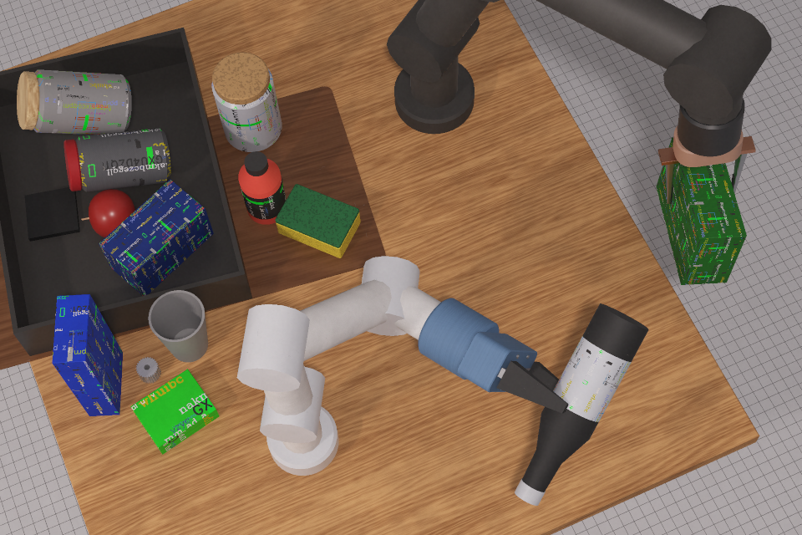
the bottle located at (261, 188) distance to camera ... 5.9 feet.
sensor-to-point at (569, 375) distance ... 4.9 feet.
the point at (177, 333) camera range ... 5.9 feet.
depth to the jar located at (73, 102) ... 5.9 feet.
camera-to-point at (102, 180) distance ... 5.9 feet.
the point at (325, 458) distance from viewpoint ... 5.5 feet.
